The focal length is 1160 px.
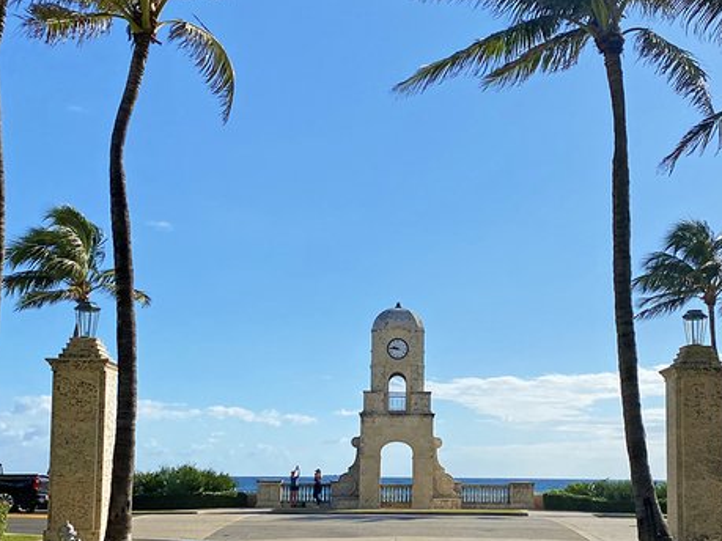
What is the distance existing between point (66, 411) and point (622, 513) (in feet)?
90.3

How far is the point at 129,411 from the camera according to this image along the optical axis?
18.8 meters

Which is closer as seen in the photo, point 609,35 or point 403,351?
point 609,35

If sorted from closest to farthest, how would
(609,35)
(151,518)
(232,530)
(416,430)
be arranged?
(609,35) < (232,530) < (151,518) < (416,430)

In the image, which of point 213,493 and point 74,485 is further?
point 213,493

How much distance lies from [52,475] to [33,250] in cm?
1908

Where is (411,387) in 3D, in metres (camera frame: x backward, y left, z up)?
(-45.73, -1.99, -4.60)

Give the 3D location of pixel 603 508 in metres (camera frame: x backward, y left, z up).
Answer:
(-44.82, -9.39, -9.24)

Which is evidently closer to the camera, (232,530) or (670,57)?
(670,57)

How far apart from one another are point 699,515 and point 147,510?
27.5 metres

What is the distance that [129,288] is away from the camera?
19.0 metres

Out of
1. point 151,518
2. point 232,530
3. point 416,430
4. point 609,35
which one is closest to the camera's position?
point 609,35

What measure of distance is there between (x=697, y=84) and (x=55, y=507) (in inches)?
554

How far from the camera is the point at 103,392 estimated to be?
21.4 m

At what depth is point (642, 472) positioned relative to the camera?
739 inches

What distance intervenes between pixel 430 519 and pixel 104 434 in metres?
18.4

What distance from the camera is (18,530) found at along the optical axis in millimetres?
29932

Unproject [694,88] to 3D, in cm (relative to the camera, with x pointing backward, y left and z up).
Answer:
(-2153, -627, 342)

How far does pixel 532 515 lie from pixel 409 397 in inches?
271

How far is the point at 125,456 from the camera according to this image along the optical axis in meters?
18.6

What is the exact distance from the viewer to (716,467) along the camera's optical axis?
21.1m

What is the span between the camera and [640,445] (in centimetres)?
1902

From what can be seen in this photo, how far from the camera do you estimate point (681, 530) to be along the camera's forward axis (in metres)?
21.1
